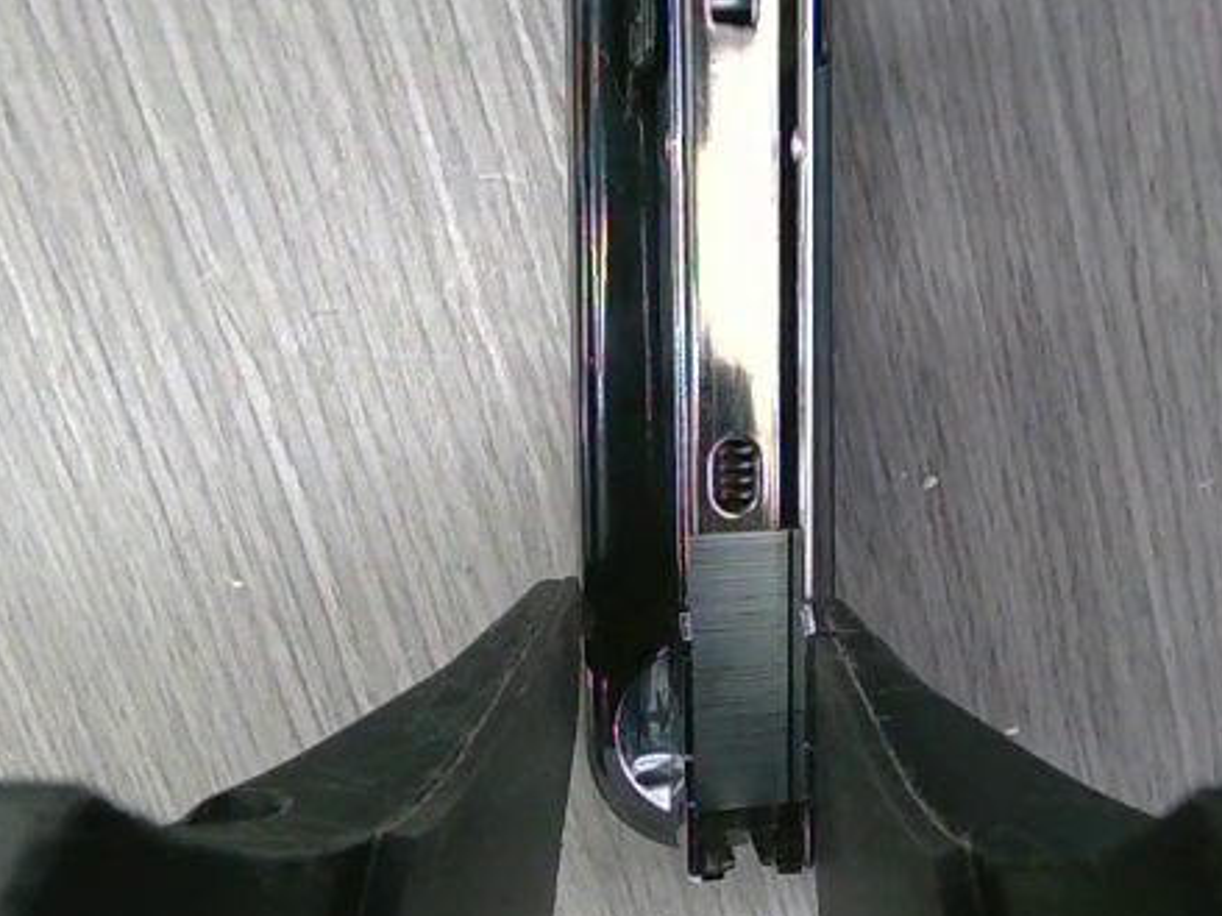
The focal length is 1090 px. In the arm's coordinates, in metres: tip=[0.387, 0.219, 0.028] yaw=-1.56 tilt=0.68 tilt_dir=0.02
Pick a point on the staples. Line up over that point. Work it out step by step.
Staples: at (744, 655)
Spot straight below the gripper: (685, 617)
Offset right in the picture ~ 0.008 m
Offset up in the picture ~ -0.003 m
Picture right, in the arm's axes = (cos(yaw), sin(yaw)) = (cos(-1.56), sin(-1.56)) = (0.011, -1.000)
Picture up, in the arm's axes = (-sin(yaw), cos(yaw)) = (1.000, 0.011)
Move = offset right * picture right + offset up * picture up = 0.008 * (0.011, -1.000) + (-0.003) * (1.000, 0.011) = (-0.003, -0.008) m
Goal = tip + move = (0.387, 0.219) + (-0.003, -0.008) = (0.384, 0.211) m
Distance to move = sqrt((-0.003)**2 + (-0.008)**2) = 0.009 m
Lined up before the move (within 0.02 m)? 0.009 < 0.02, so yes
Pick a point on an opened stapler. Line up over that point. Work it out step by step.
Opened stapler: at (744, 238)
Spot straight below the gripper: (685, 617)
Offset right in the picture ~ 0.007 m
Offset up in the picture ~ 0.051 m
Picture right, in the arm's axes = (cos(yaw), sin(yaw)) = (cos(-1.56), sin(-1.56)) = (0.011, -1.000)
Picture up, in the arm's axes = (-sin(yaw), cos(yaw)) = (1.000, 0.011)
Move = offset right * picture right + offset up * picture up = 0.007 * (0.011, -1.000) + 0.051 * (1.000, 0.011) = (0.051, -0.006) m
Goal = tip + move = (0.387, 0.219) + (0.051, -0.006) = (0.438, 0.213) m
Distance to move = sqrt(0.051**2 + (-0.006)**2) = 0.051 m
Lined up before the move (within 0.02 m)? 0.051 >= 0.02, so no
